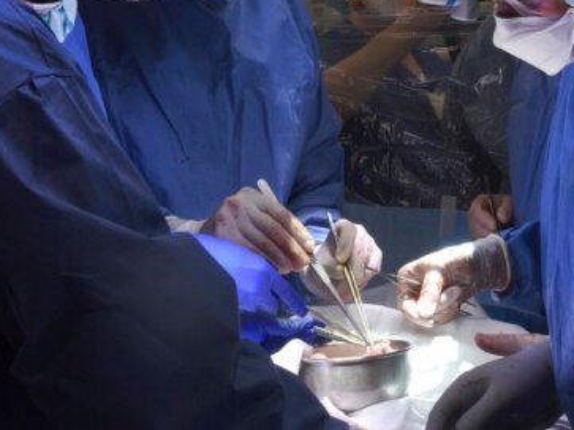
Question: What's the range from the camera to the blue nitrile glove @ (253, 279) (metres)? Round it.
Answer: It's roughly 1.7 meters from the lens.

